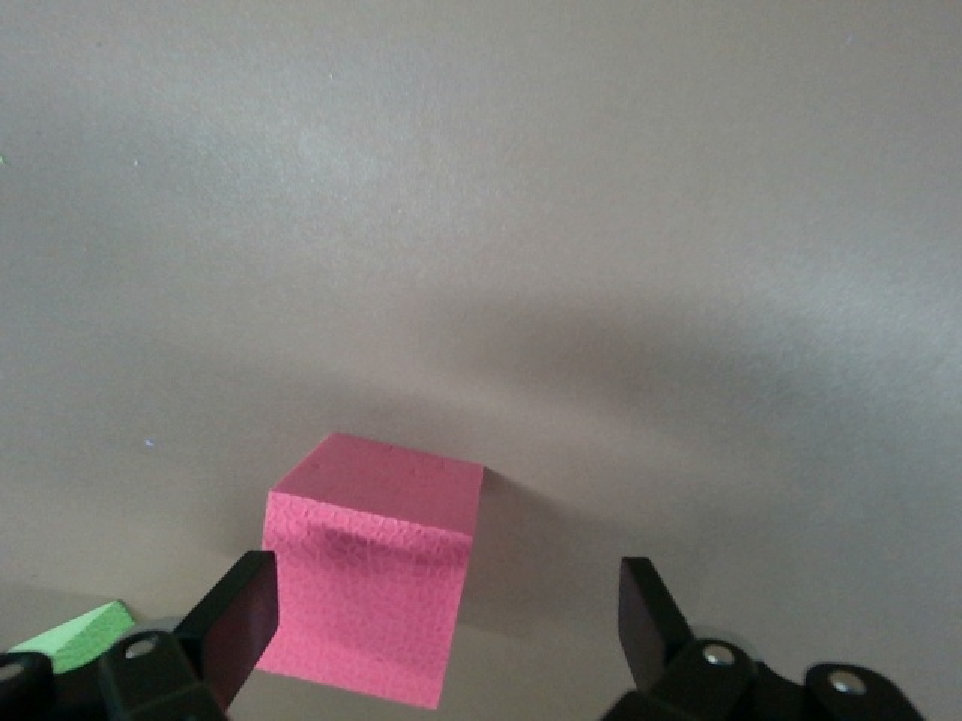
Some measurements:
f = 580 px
If the photo is trimmed a little at a time from the top, which of the pebble-textured pink cube @ x=369, y=524 or the green block @ x=71, y=645 gets cut off first?

The pebble-textured pink cube.

To centre the green block @ x=71, y=645 in a zoomed-in view, which direction should the view window pan, left or right?

Left.

With y measured upward from the image's bottom edge, which of the green block @ x=71, y=645 or the pebble-textured pink cube @ x=369, y=524 comes first when sorting by y ascending?

The green block.

From the camera's view, is the claim 'the green block @ x=71, y=645 is not right of the pebble-textured pink cube @ x=369, y=524' mistaken?

No.

